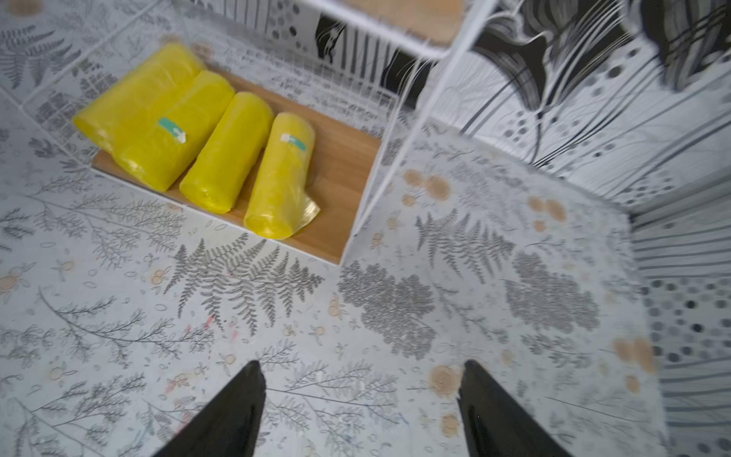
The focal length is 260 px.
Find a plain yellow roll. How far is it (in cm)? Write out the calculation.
Location: (118, 118)
Endpoints: (91, 139), (195, 56)
Apparent size = √((195 − 91)² + (139 − 56)²) = 133 px
True size ≈ 13.9 cm
Depth = focal length × true size / apparent size = 260 × 13.9 / 133 = 27.2 cm
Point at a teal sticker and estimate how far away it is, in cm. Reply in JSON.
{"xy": [166, 122], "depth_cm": 25.9}
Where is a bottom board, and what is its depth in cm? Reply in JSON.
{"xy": [346, 149], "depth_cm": 35.5}
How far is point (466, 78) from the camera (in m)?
0.399
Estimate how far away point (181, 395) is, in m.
0.228
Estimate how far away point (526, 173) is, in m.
0.439
